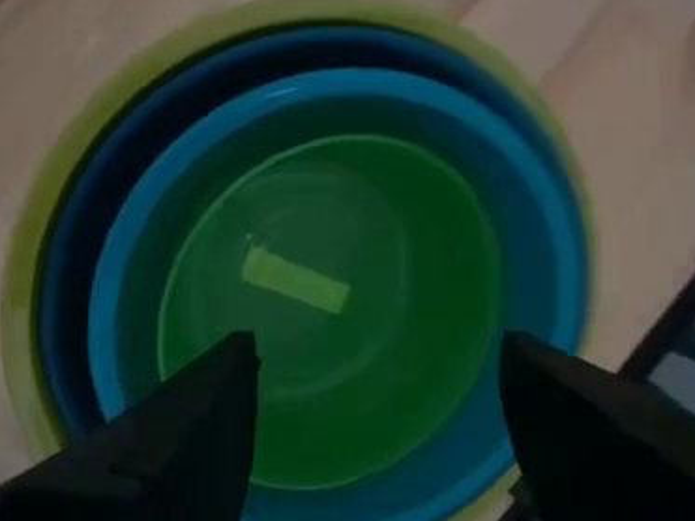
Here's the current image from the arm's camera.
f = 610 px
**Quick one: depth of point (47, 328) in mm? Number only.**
168

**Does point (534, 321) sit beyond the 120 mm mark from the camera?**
Yes.

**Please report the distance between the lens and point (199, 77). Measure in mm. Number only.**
162

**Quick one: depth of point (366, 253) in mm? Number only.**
239

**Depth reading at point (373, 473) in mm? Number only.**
214

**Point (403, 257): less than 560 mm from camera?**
Yes.

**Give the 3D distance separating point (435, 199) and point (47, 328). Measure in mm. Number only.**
131

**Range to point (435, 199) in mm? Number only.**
216

